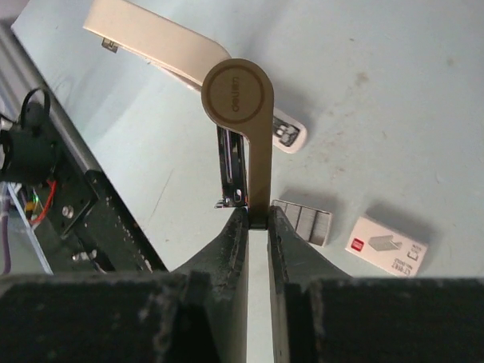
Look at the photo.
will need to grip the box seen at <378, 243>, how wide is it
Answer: 3.0 centimeters
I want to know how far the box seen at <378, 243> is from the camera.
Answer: 26.3 centimeters
